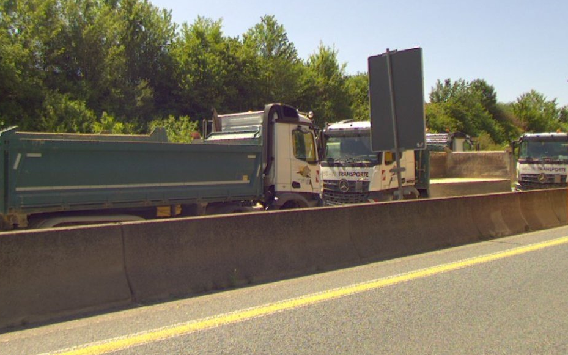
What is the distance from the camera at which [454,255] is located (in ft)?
32.1

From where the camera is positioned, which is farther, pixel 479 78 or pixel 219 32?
pixel 479 78

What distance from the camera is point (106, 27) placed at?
38535 millimetres

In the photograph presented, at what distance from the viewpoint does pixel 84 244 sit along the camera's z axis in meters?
5.95

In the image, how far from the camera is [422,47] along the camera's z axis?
12556mm

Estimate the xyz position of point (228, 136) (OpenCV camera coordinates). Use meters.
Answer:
(-1.33, -0.91, 14.12)

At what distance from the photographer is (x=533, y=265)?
29.5ft

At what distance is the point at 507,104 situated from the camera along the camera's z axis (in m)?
81.4

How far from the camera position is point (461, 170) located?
24.7m

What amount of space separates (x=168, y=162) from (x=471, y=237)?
5783 millimetres

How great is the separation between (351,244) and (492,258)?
215 cm

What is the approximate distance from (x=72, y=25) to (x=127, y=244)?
33509 mm

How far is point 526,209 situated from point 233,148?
255 inches

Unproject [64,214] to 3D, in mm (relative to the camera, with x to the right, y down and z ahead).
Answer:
(-3845, 642, 10245)

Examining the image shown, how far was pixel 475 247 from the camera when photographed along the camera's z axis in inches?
421

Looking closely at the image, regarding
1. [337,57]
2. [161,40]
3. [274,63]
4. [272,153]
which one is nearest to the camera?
[272,153]

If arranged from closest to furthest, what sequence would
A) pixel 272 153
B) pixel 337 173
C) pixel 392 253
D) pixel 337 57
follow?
pixel 392 253 → pixel 272 153 → pixel 337 173 → pixel 337 57

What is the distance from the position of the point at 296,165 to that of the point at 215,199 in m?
2.74

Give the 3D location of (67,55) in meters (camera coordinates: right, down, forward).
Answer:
(-14.19, -7.64, 37.99)

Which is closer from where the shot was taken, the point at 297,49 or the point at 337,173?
the point at 337,173

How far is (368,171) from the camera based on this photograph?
57.4 ft

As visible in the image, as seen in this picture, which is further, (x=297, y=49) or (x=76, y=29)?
(x=297, y=49)

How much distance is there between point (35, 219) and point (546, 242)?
8.89 metres
